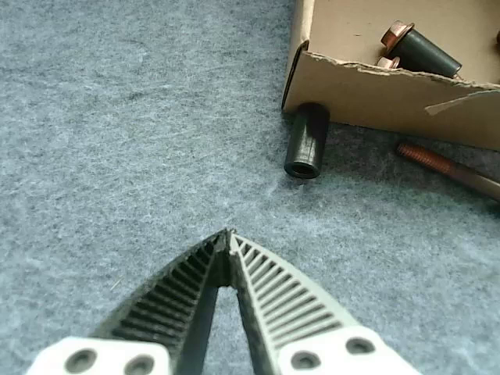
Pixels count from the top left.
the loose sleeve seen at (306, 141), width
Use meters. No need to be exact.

0.02m

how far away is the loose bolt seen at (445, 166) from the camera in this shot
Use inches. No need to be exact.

7in

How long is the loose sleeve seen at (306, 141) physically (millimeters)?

39mm

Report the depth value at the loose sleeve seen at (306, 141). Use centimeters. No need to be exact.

17cm

